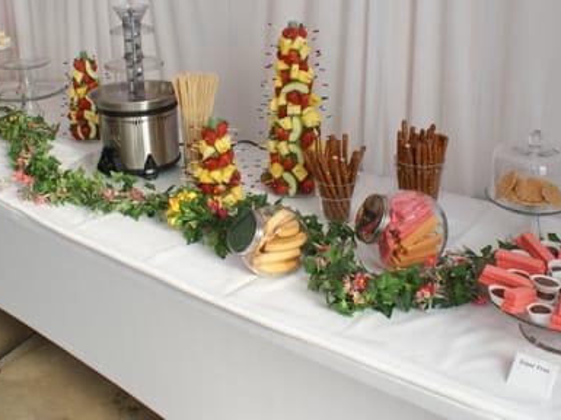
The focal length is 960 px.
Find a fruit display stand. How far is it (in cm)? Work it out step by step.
Pixel: (292, 114)
Edges: (289, 196), (296, 22)
Size in the image = √((296 - 289)² + (196 - 22)²) = 174 px
Real size ≈ 47.1 cm
Depth = focal length × real size / size in the image = 960 × 47.1 / 174 = 259.9 cm
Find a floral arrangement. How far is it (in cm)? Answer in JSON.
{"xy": [222, 215], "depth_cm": 246.7}
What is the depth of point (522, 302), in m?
1.998
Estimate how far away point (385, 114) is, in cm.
283.1
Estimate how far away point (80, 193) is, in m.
2.703
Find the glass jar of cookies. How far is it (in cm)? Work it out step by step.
Pixel: (399, 231)
Edges: (356, 236), (448, 222)
Size in the image = √((448 - 356)² + (236 - 222)²) = 93 px
Real size ≈ 21.5 cm
Depth = focal length × real size / size in the image = 960 × 21.5 / 93 = 221.9 cm
